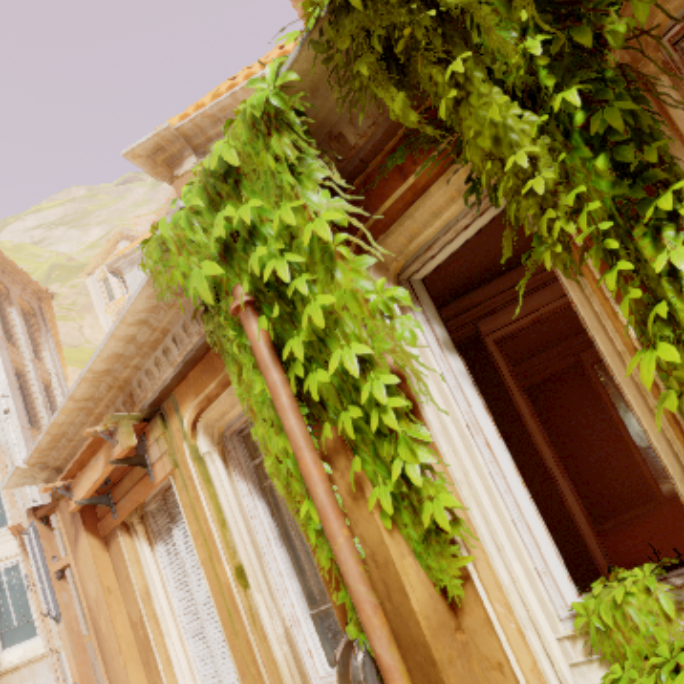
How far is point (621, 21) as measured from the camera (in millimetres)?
3019

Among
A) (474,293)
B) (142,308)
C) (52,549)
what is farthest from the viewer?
(52,549)

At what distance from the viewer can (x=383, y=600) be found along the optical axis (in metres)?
4.12

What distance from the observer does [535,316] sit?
727cm

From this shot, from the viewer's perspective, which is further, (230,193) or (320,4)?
(230,193)

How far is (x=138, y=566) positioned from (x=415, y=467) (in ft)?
17.6

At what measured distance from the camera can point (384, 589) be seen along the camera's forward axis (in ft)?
13.4

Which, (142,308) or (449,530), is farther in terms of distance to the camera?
(142,308)

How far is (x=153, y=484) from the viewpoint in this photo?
7.11 m

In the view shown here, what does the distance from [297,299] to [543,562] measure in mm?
2469

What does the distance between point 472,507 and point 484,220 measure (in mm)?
1996

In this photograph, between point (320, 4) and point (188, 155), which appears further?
point (188, 155)

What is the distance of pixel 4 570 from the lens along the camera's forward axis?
70.4 feet

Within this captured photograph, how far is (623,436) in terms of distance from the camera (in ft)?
39.2

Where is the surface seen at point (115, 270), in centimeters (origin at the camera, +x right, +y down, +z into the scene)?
(-900, -282, 2608)

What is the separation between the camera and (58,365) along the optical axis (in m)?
29.8

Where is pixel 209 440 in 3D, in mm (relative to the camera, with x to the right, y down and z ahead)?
(-1366, 1054, 6587)

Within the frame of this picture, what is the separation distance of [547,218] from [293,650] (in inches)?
188

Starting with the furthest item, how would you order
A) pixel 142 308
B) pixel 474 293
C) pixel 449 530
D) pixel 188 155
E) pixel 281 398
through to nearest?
pixel 188 155 > pixel 474 293 > pixel 142 308 > pixel 281 398 > pixel 449 530

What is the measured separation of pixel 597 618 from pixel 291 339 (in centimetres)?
269

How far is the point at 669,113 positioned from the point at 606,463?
1043cm

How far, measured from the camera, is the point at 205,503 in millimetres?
6422

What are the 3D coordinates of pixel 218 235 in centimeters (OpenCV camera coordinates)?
(-87, -76, 463)
